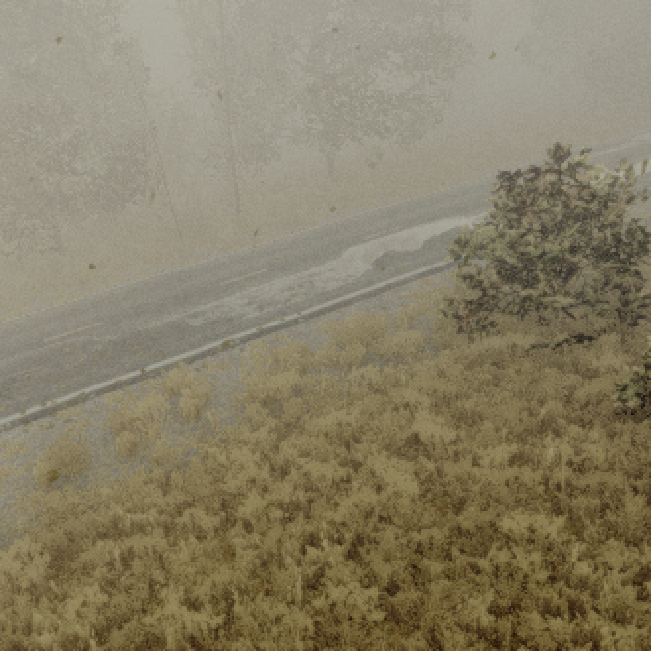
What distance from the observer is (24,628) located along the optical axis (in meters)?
6.06

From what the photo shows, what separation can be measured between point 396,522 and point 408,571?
0.84 meters

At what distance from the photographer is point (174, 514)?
7885mm

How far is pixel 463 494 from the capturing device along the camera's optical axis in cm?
794

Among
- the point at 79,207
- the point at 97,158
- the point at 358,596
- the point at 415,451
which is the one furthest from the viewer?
the point at 79,207

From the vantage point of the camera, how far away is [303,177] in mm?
34626

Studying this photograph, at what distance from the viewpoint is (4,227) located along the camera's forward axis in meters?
22.4

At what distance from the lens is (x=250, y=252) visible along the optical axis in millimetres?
20437

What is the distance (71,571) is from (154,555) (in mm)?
1209

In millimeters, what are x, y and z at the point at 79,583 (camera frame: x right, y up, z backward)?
(-2958, -3114, -6926)

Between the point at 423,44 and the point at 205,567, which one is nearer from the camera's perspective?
the point at 205,567

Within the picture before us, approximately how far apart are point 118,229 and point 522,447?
75.1 ft

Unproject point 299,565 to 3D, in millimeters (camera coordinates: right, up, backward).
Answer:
(-305, -2734, -6965)

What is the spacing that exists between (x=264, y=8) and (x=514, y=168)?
1409cm

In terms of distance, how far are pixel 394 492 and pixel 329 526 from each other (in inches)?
40.9

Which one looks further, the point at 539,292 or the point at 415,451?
the point at 539,292

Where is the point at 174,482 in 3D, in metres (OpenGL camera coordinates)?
(-2.18, -2.26, -8.60)

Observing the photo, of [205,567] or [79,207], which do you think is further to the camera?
[79,207]

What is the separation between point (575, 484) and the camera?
25.0ft

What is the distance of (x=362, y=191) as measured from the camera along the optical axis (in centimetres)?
2821

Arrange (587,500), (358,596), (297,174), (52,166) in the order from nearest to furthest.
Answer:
1. (358,596)
2. (587,500)
3. (52,166)
4. (297,174)

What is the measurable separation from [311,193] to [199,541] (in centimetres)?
2277

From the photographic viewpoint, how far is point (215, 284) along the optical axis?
56.5ft
